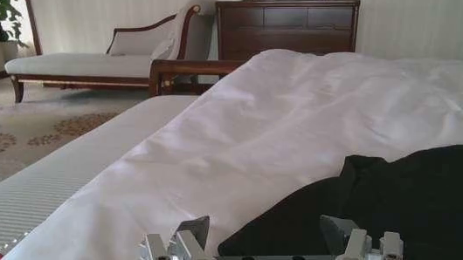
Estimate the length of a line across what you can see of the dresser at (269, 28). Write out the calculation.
Real span ≈ 114.3 cm
Opposite edges: (218, 31), (357, 24)
Span in pixels = √((357 - 218)² + (31 - 24)²) = 139 px
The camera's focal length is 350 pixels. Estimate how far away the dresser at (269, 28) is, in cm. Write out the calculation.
Depth = focal length × real span / span in pixels = 350 × 114.3 / 139 = 287.8 cm
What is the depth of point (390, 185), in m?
0.339
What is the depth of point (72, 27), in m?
3.605
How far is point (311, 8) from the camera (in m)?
2.765
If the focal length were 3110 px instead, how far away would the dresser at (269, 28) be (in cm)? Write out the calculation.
Depth = focal length × real span / span in pixels = 3110 × 114.3 / 139 = 2557.4 cm
